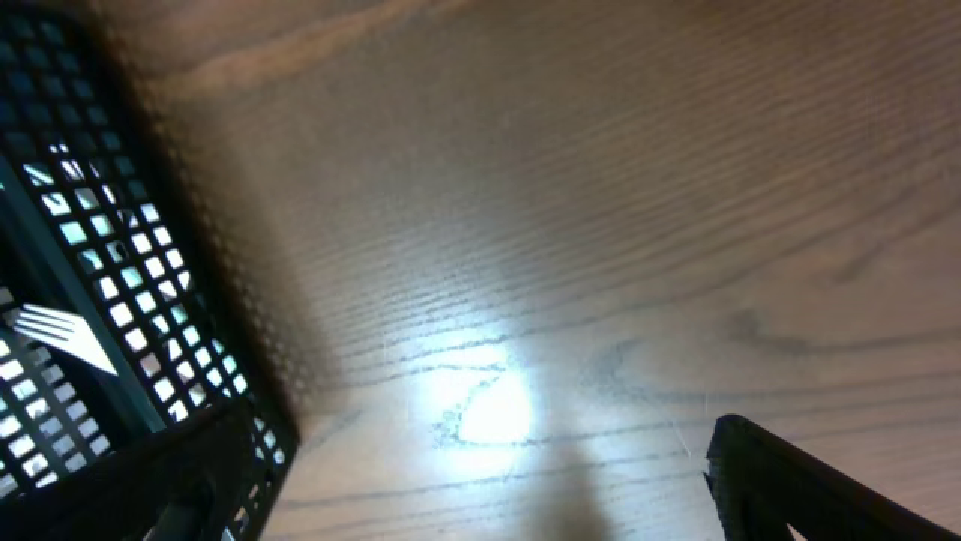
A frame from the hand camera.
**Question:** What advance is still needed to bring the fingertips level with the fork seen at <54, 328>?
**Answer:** I'd say 15.3 centimeters.

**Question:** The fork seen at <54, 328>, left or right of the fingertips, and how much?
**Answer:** Should be 23.1 centimeters to the left.

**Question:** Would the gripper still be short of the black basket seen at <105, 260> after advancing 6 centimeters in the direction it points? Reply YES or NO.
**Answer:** YES.

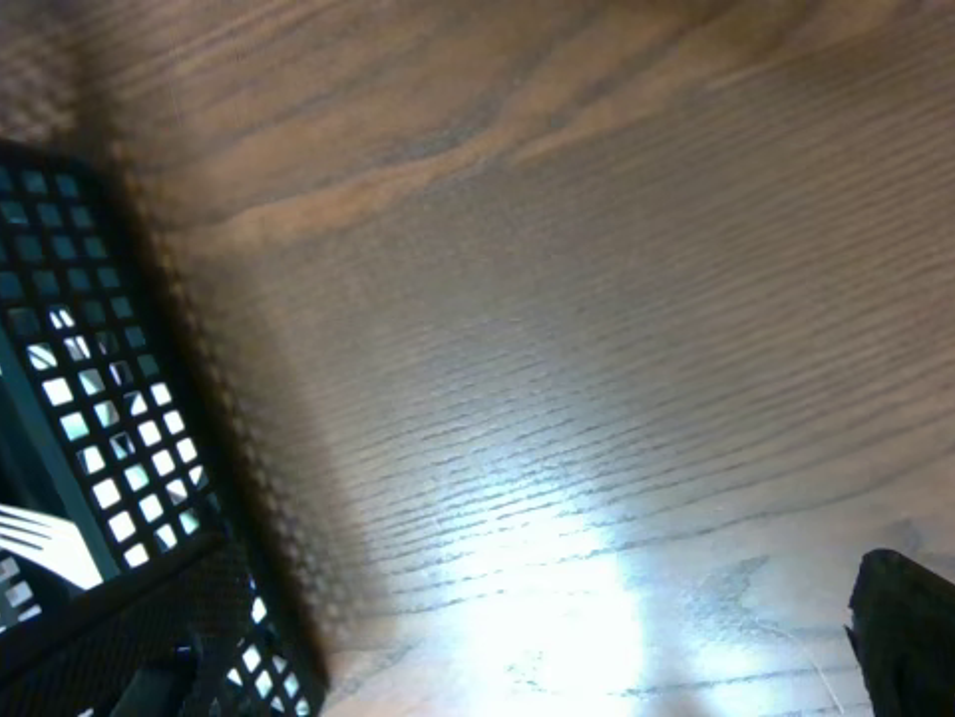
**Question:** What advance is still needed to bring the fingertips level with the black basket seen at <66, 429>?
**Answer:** I'd say 10.3 centimeters.

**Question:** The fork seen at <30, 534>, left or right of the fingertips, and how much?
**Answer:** Should be 22.3 centimeters to the left.

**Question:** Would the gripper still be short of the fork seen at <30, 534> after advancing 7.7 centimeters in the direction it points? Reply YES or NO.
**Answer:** YES.

